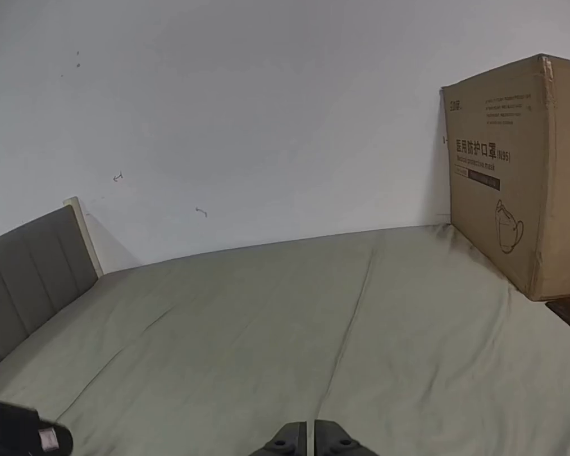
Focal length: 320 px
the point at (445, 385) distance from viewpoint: 14.6 in
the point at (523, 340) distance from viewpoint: 16.3 in
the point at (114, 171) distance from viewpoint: 47.8 in
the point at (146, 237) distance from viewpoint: 50.3 in
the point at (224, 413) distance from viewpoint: 15.8 in
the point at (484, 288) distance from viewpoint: 23.5 in
